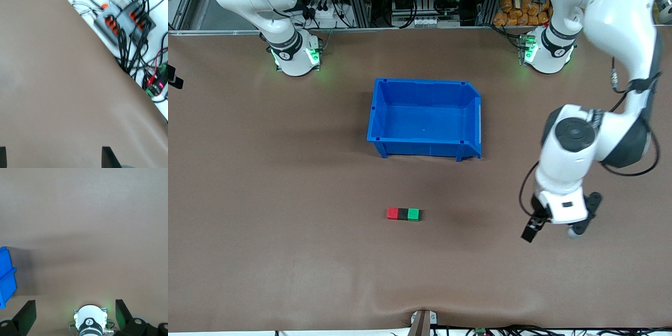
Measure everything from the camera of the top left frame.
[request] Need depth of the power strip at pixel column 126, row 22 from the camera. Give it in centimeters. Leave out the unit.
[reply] 46
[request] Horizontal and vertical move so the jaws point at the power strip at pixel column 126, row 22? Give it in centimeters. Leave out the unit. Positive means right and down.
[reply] (19, -24)
